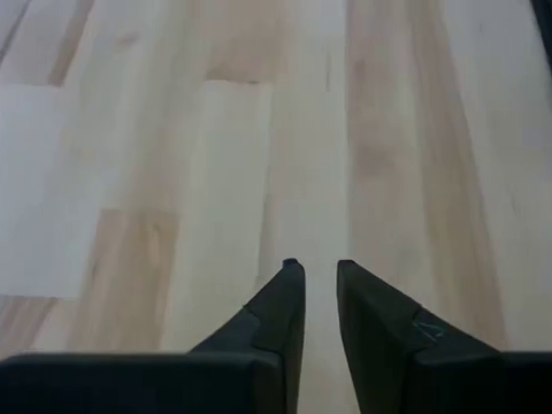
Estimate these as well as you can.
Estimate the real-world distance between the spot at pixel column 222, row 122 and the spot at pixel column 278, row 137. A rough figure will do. Best guess: 4 cm.
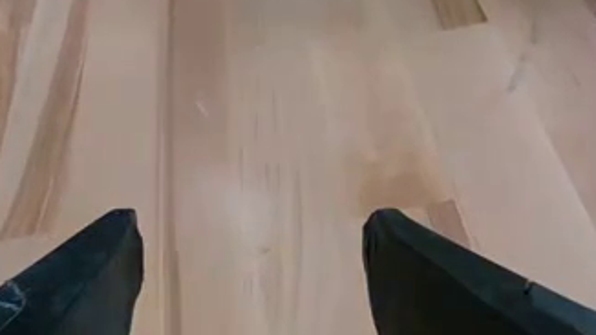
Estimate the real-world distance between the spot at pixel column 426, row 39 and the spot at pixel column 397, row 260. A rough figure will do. Best guess: 23 cm.
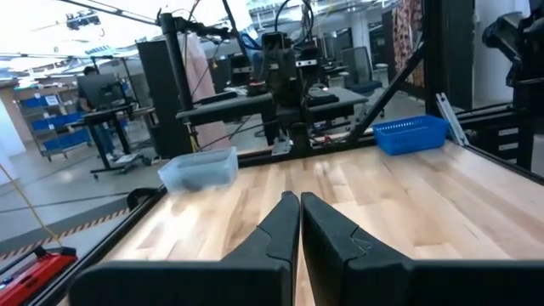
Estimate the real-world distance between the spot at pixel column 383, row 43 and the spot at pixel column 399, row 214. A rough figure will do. Best guess: 510 cm.
